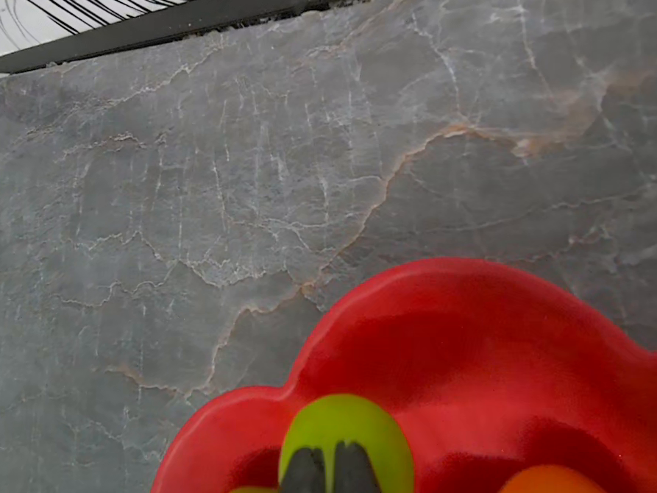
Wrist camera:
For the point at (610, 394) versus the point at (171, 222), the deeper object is the point at (171, 222).
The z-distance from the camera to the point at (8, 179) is 37.6 cm.
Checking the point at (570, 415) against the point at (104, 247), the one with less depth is the point at (570, 415).
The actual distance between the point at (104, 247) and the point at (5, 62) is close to 30.2 cm.
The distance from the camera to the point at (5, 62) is 46.4 cm.
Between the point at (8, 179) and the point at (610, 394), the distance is 41.3 cm.
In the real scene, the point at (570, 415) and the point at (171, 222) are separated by 20.1 cm, point to point.
